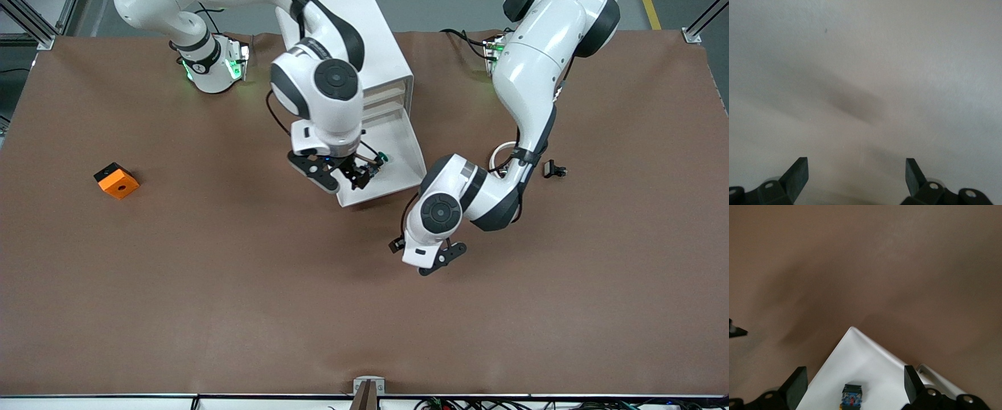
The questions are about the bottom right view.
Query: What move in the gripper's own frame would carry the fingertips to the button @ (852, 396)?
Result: 18 mm left, 150 mm down, 172 mm forward.
